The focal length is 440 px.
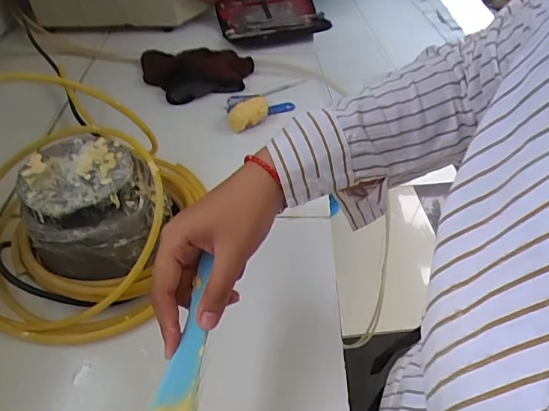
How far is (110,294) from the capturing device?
409mm

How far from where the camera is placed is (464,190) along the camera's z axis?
0.213 meters

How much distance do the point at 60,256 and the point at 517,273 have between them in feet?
1.231

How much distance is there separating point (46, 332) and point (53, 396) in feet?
0.191

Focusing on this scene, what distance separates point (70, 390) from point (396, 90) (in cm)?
36.8

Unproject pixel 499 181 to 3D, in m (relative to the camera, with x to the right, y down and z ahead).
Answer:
(0.104, -0.011, 0.202)

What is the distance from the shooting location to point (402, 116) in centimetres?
33.1

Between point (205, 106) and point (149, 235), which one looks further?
point (205, 106)

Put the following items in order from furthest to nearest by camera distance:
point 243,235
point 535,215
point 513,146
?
point 243,235 > point 513,146 > point 535,215

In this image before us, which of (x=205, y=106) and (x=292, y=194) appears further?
(x=205, y=106)

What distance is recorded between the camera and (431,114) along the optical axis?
0.333 m

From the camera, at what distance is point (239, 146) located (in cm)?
62.9

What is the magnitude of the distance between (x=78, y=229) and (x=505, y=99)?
1.139 feet

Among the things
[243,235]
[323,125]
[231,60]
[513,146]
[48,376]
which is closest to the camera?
[513,146]

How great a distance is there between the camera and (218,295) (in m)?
0.292

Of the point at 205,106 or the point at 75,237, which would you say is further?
the point at 205,106

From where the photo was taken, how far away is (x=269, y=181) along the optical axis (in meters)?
0.306

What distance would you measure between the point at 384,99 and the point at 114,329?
316mm

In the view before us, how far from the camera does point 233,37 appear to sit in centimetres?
77.4

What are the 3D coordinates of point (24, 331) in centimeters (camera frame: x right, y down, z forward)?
(-23.3, 11.7, 40.6)

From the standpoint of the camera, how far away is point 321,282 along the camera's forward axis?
442 mm

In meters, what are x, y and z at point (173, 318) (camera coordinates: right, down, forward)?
(-0.067, 0.075, 0.288)

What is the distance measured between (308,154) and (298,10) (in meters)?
0.633
